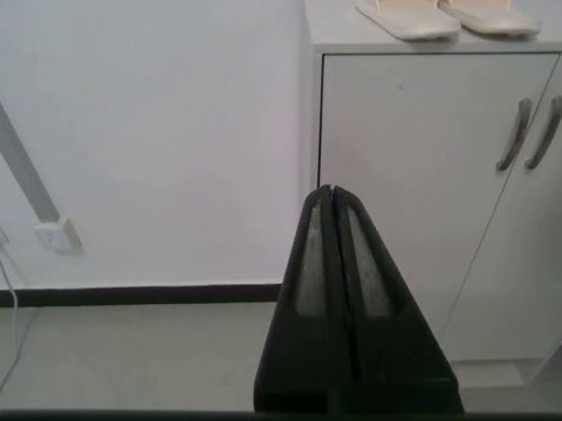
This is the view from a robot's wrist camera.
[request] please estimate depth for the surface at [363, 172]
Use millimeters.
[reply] 507
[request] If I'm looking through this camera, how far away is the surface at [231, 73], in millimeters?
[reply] 723
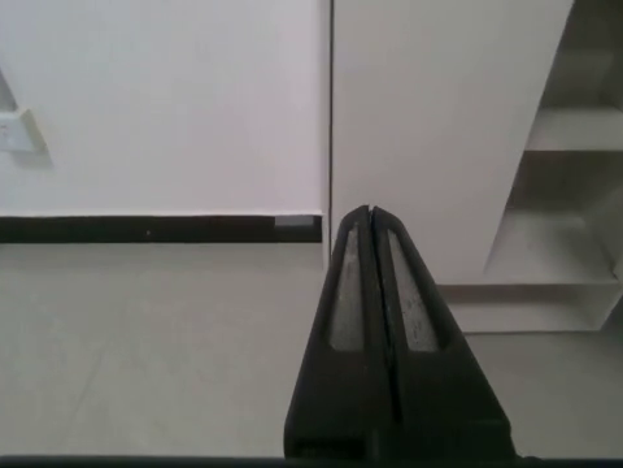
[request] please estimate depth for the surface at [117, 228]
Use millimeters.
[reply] 957
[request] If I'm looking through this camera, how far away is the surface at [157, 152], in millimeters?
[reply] 867
